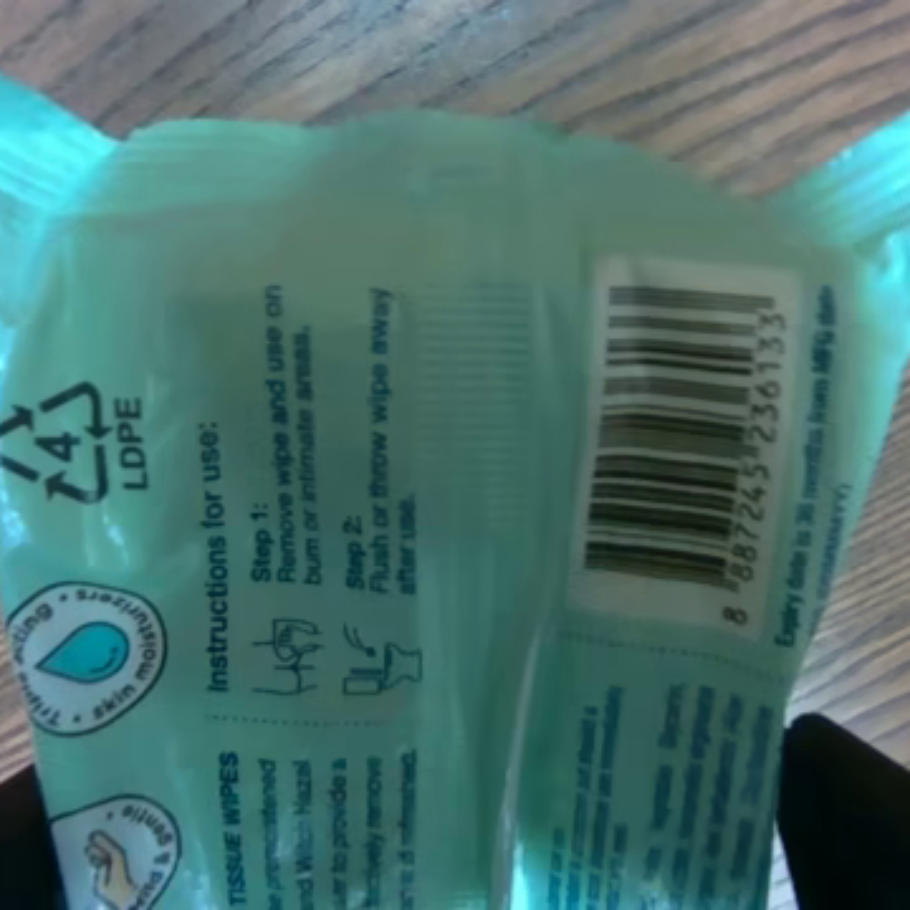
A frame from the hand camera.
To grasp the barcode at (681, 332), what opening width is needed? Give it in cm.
About 1.1 cm
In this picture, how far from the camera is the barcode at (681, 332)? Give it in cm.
About 6.3 cm
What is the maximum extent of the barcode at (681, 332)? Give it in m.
About 0.023 m
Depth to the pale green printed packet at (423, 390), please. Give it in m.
About 0.061 m
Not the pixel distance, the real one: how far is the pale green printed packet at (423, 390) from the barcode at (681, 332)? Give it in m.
About 0.020 m
